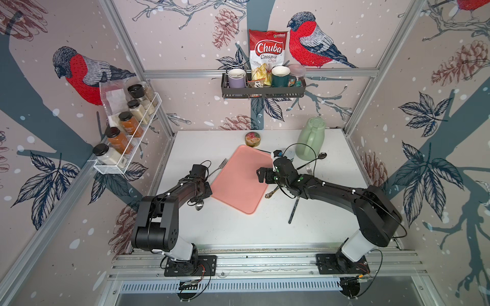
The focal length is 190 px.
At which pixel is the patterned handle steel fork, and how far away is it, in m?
(291, 214), 0.874 m
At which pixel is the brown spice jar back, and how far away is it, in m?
(148, 92), 0.863 m
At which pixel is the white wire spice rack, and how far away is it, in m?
(159, 98), 0.935 m
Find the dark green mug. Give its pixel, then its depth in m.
(281, 76), 0.809 m
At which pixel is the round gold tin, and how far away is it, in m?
(253, 139), 1.152 m
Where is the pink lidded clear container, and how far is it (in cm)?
(299, 73), 85.1 cm
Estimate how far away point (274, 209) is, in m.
0.898
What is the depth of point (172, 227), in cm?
45.9
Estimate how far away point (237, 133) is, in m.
1.243
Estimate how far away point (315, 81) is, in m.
1.038
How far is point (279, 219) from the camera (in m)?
0.869
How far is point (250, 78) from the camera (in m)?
0.891
